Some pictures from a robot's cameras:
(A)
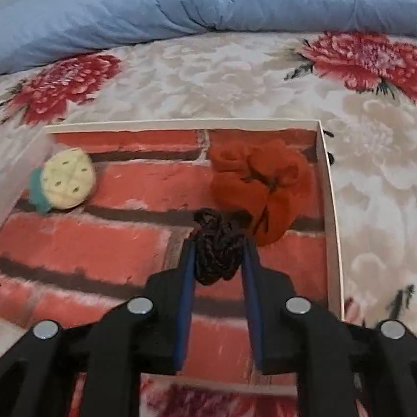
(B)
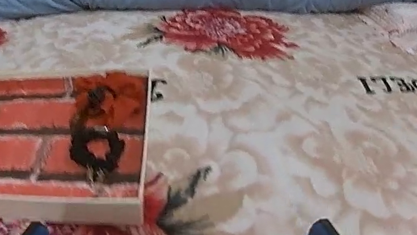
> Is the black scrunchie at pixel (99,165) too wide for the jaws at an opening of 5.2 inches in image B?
Nope.
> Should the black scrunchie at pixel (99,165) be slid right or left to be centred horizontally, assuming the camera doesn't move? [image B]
Right.
